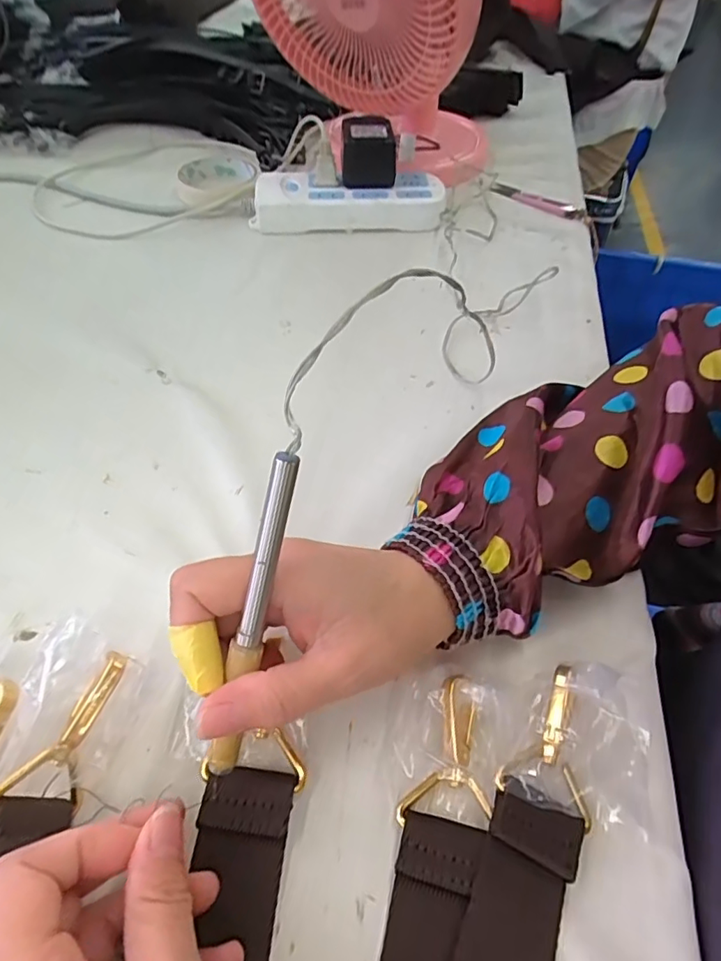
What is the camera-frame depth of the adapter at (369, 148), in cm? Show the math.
Opposite edges: (369, 115), (369, 189)
True size parallel to the image plane: about 7.2 cm
Size in pixels = 189 - 115 = 74 px
Focal length: about 530 px
Distance from the camera = focal length * true size / size in pixels = 530 * 7.2 / 74 = 51.6 cm
